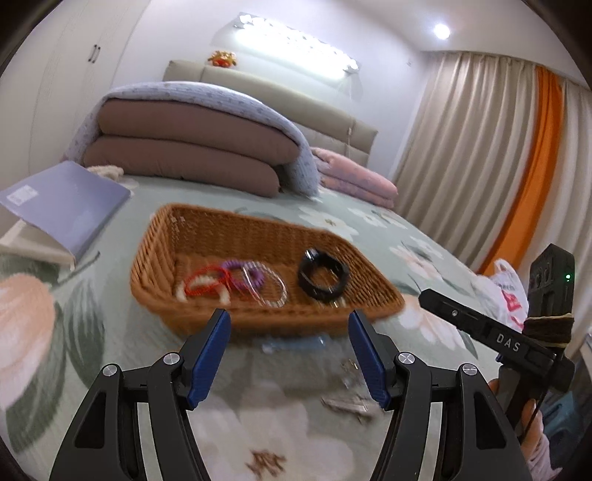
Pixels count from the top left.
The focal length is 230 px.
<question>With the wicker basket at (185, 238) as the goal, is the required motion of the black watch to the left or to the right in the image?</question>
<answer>left</answer>
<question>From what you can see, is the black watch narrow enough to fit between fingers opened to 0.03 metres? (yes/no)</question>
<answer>no</answer>
